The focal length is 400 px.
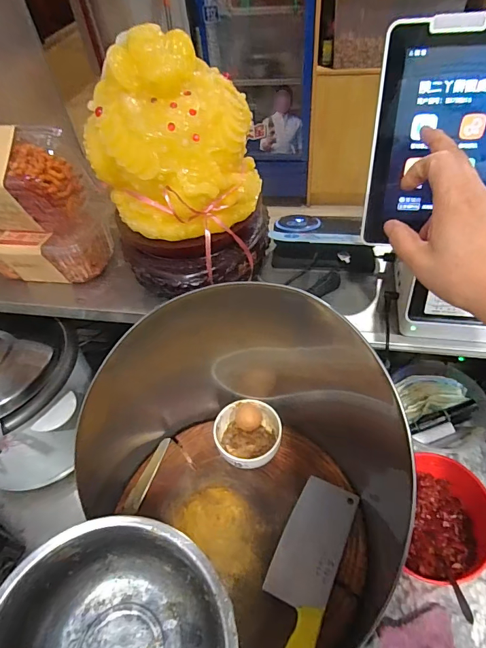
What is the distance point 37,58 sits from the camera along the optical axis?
144.0cm

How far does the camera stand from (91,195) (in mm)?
609

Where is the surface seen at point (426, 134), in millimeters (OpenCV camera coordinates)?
(161, -166, 352)

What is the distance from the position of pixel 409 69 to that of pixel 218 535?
1.972 feet

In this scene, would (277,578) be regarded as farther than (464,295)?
Yes

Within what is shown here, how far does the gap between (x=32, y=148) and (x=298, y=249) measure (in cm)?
38.9

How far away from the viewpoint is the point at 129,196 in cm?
49.9

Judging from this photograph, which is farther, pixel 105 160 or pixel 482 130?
pixel 105 160

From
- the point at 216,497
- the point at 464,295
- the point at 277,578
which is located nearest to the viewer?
the point at 464,295

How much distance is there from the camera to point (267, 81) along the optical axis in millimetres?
2231

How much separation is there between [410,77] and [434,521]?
1.870ft

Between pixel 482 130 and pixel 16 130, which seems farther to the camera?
pixel 16 130

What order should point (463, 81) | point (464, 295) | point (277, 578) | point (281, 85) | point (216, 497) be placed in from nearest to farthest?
point (464, 295) → point (463, 81) → point (277, 578) → point (216, 497) → point (281, 85)

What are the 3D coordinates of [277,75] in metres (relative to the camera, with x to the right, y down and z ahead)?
(0.192, -1.375, 2.239)

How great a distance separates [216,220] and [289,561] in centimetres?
45.8

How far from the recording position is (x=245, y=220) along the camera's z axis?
1.688 ft

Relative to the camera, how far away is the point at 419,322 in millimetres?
493

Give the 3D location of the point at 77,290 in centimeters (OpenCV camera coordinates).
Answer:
(-26.5, -5.4, 64.6)

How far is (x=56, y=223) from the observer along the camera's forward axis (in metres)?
0.57

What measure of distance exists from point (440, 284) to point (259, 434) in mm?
421

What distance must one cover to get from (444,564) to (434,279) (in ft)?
1.44

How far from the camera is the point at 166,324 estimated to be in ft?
1.73

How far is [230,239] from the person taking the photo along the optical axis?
1.678 feet
